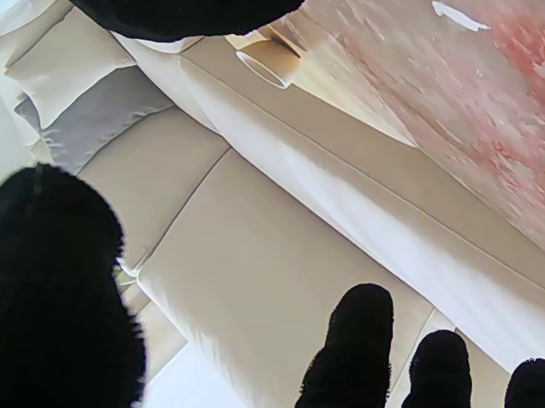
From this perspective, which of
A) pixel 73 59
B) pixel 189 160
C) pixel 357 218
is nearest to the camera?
pixel 357 218

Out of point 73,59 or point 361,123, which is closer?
point 361,123

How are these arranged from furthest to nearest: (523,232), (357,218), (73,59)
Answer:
(73,59) → (357,218) → (523,232)

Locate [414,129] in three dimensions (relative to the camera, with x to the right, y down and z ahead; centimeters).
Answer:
(14.4, -7.7, 49.8)

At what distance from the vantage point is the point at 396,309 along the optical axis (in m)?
0.542

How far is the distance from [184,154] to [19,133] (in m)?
0.308

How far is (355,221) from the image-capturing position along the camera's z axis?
585 millimetres

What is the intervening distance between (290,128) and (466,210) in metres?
0.257

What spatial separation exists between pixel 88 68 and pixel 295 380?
61.6 centimetres

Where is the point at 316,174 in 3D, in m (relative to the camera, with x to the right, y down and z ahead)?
(0.056, -0.035, 0.613)

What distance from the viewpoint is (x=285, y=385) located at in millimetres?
557

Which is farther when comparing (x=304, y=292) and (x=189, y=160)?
(x=189, y=160)

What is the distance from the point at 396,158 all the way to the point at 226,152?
24.3 cm

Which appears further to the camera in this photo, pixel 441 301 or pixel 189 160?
pixel 189 160

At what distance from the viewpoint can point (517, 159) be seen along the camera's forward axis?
323mm

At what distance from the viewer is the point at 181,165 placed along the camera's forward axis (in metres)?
0.744

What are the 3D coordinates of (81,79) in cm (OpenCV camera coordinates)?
(-28.6, -19.4, 90.0)

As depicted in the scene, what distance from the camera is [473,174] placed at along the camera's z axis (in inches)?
18.01

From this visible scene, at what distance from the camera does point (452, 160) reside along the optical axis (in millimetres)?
484

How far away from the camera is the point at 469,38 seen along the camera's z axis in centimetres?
24.2

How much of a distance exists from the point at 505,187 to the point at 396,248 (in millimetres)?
175

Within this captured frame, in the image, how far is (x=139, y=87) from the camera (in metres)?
0.841

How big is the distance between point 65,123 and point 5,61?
22.2 centimetres
